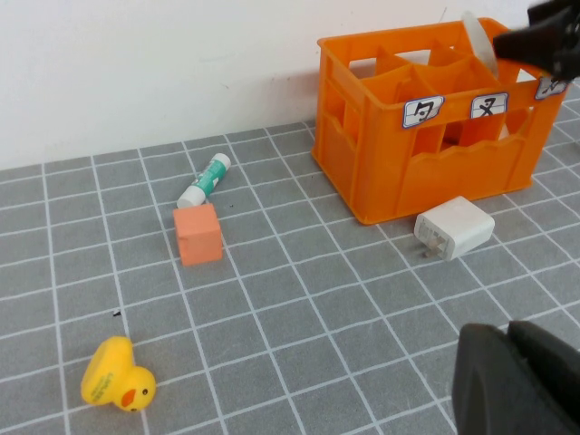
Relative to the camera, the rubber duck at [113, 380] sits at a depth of 362 millimeters.
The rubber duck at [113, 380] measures 45 millimeters across.
